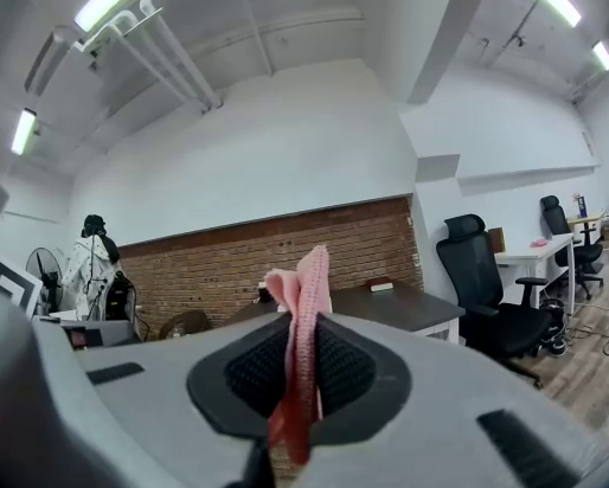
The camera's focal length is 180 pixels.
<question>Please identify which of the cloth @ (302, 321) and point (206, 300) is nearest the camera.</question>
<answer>the cloth @ (302, 321)</answer>
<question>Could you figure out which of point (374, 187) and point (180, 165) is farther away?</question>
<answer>point (180, 165)</answer>
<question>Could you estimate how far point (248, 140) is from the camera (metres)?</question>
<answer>1.44 metres</answer>
